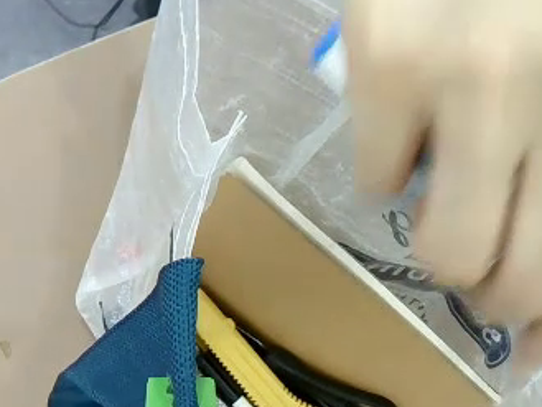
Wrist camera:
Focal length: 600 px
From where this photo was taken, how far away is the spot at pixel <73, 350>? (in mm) 397 millimeters or so.
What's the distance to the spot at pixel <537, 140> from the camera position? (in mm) It's about 141 millimeters away.
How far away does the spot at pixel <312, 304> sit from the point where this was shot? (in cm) Roughly 35.2 centimeters from the viewpoint.
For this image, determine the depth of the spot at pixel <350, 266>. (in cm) The camera is 31.0 centimeters from the spot at pixel <350, 266>.
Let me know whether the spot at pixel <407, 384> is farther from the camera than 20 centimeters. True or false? true
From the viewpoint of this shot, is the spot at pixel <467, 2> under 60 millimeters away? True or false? false
